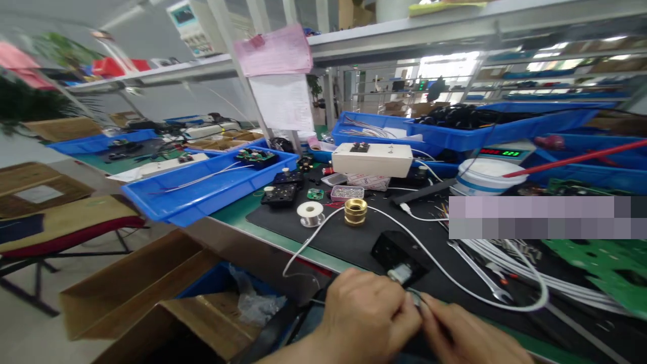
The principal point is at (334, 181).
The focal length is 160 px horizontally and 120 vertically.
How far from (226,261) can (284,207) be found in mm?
685

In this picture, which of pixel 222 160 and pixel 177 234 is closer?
pixel 222 160

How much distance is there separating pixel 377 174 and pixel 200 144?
85.3 cm

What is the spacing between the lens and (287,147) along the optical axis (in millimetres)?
661

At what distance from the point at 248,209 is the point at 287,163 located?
0.799 ft

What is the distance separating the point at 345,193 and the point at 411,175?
24.0cm

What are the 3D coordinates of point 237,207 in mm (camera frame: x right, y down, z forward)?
(-303, 107, 491)

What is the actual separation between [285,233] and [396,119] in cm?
85.9

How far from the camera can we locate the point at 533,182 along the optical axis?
0.395 metres

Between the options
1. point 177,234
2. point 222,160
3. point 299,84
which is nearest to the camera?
point 299,84

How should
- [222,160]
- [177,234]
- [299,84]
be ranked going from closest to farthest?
1. [299,84]
2. [222,160]
3. [177,234]

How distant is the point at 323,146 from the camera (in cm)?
67.1

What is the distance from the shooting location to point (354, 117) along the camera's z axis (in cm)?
75.1

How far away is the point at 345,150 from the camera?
1.414ft

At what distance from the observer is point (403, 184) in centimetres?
50.4

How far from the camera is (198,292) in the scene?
2.264 feet

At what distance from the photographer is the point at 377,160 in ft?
1.310

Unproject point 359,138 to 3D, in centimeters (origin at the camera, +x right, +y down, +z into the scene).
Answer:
(9.3, -20.8, 58.3)

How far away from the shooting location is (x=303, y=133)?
2.512 ft

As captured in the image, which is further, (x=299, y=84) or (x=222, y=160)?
(x=222, y=160)

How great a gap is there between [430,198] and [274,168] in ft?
1.667

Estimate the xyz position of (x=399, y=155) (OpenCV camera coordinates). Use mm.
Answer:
(160, -86, 390)
